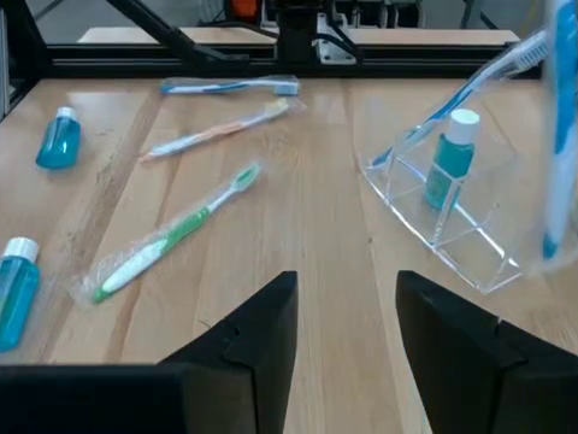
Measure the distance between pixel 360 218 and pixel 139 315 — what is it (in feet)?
0.662

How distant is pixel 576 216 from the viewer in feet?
1.106

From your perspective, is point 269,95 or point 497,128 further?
point 269,95

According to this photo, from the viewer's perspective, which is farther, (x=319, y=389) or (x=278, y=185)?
(x=278, y=185)

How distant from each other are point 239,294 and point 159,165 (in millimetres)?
190

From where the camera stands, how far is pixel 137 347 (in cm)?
27.6

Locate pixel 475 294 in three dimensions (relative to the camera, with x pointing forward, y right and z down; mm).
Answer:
(297, 146, 61)

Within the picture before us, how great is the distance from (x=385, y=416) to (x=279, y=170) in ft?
0.830

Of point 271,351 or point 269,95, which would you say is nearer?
point 271,351

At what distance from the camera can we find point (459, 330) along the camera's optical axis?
0.223 ft

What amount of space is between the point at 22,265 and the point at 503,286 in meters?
0.377

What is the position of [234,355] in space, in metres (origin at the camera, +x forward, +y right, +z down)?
(0.061, -0.008, 0.022)

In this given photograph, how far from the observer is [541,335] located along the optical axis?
0.889 feet

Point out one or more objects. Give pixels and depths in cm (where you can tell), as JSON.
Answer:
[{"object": "clear cup", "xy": [465, 235]}, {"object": "small blue tube", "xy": [450, 152], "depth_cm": 31.1}]

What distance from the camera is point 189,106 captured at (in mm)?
501

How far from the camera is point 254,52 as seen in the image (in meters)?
0.578

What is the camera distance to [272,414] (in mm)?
73

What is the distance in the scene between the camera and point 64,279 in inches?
12.54
